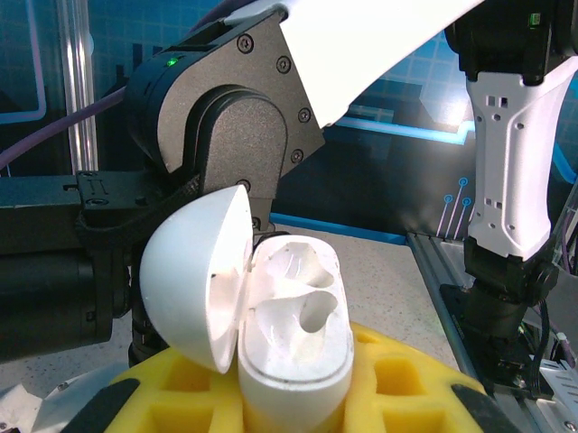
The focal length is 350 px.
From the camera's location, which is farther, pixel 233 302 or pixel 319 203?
pixel 319 203

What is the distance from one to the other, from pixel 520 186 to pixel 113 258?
1.082 feet

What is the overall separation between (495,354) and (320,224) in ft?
1.393

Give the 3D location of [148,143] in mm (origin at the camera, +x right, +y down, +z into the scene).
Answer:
(-52, -27, 129)

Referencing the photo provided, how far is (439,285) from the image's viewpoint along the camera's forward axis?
0.551 metres

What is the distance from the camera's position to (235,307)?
6.3cm

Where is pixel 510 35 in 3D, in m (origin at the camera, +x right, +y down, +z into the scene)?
(0.156, -0.127, 0.245)

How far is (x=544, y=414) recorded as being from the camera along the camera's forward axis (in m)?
0.340

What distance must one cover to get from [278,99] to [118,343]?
1.081 feet

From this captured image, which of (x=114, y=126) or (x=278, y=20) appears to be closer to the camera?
(x=278, y=20)

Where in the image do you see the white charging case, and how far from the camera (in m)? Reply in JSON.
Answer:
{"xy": [293, 334], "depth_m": 0.060}

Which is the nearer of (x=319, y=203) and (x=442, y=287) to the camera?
(x=442, y=287)

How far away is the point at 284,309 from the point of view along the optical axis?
62 mm

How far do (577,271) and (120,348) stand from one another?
2.315 feet

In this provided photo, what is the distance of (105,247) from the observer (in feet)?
0.416

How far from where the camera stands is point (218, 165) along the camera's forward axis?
0.392ft

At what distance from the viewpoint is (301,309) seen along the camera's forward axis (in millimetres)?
63

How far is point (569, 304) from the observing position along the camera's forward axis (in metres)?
0.542
